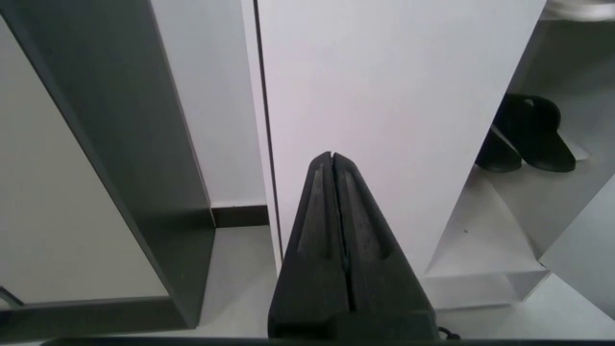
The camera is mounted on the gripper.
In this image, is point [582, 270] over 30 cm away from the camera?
yes
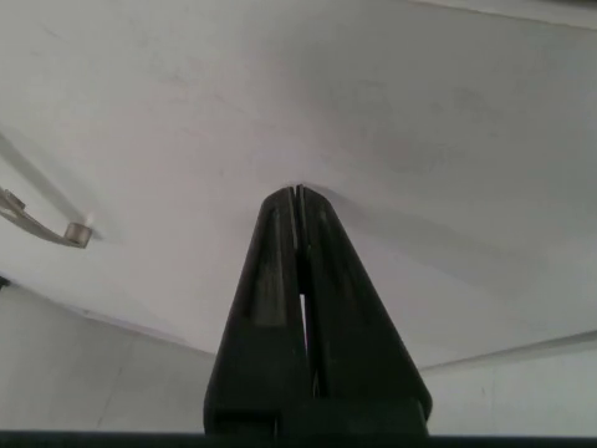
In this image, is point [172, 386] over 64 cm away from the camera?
yes
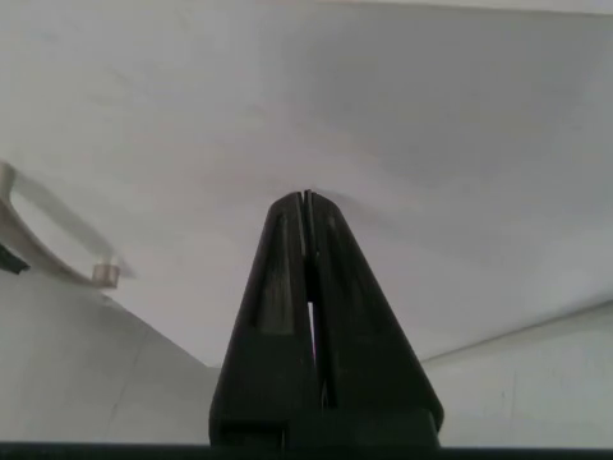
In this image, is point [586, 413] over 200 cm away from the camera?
no
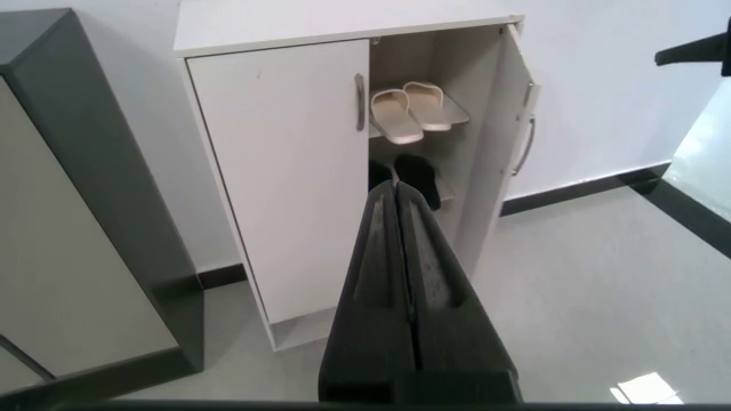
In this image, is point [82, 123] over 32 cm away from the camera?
yes
